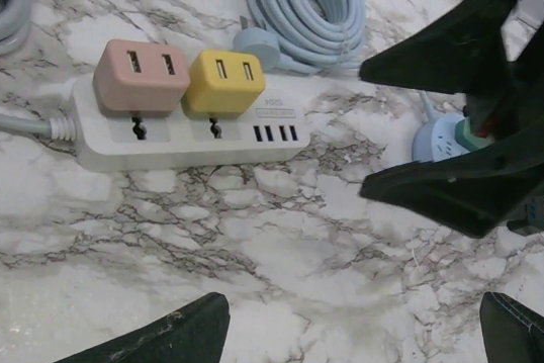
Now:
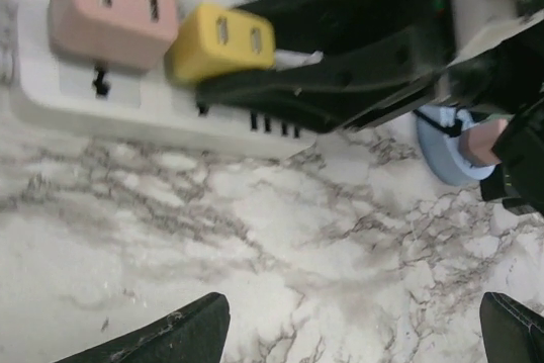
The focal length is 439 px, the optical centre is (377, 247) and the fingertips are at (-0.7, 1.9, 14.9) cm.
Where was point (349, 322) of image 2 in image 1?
[355, 344]
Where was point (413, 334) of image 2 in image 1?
[419, 354]
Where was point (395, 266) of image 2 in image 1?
[398, 291]
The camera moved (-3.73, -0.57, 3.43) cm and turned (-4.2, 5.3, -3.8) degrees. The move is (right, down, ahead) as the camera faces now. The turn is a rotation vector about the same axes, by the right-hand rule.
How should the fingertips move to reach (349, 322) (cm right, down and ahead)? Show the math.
Same point in image 1: (355, 344)
Lens distortion: small
Without the rotation = (355, 344) rotated by (4.2, -5.3, 3.8) degrees = (309, 308)
Shift in x = 309 - 349 = -40 px
Pixels from centre = 309 - 377 = -68 px
Depth = (focal length * move right - pixels from centre * move ahead) / shift = (439 * (-3.73) - (-68) * 3.43) / (-40) = (-1637.47 - (-233.24)) / (-40) = -1404.23 / (-40) = 35.1 cm
Right of the camera = (x - centre x) * depth / focal length = (349 - 377) * 35.1 / 439 = -2.2 cm
Down from the camera = (y - centre y) * depth / focal length = (322 - 247) * 35.1 / 439 = 6.0 cm
From the fingertips = (right, down, depth) - fingertips = (-2.2, 6.0, 35.1) - (-0.7, 1.9, 14.9) = (-1.5, 4.1, 20.2) cm
Would closing now pinch that exact spot? no
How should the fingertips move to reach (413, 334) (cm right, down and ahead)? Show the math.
Same point in image 1: (419, 354)
Lens distortion: small
Without the rotation = (419, 354) rotated by (4.2, -5.3, 3.8) degrees = (372, 321)
Shift in x = 372 - 413 = -41 px
Pixels from centre = 372 - 377 = -5 px
Depth = (focal length * move right - pixels from centre * move ahead) / shift = (439 * (-3.73) - (-5) * 3.43) / (-41) = (-1637.47 - (-17.15)) / (-41) = -1620.32 / (-41) = 39.5 cm
Right of the camera = (x - centre x) * depth / focal length = (413 - 377) * 39.5 / 439 = 3.2 cm
Down from the camera = (y - centre y) * depth / focal length = (334 - 247) * 39.5 / 439 = 7.8 cm
From the fingertips = (right, down, depth) - fingertips = (3.2, 7.8, 39.5) - (-0.7, 1.9, 14.9) = (3.9, 5.9, 24.6) cm
Would closing now pinch that exact spot? no
